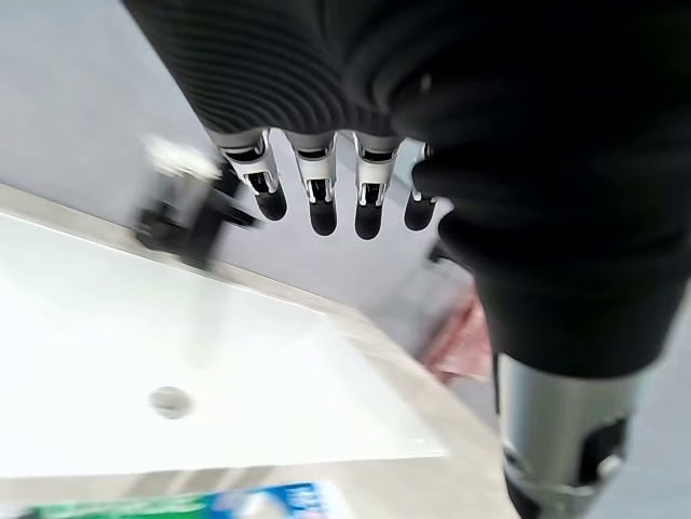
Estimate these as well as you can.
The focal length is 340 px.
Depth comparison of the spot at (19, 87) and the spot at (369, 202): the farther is the spot at (19, 87).
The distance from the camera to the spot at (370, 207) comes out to 187 millimeters.
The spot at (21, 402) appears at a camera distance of 248 millimeters.
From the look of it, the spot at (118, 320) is 419 millimeters from the camera.
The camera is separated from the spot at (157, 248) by 465 millimeters.
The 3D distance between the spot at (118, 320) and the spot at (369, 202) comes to 391 millimeters.
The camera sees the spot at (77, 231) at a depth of 397 millimeters.
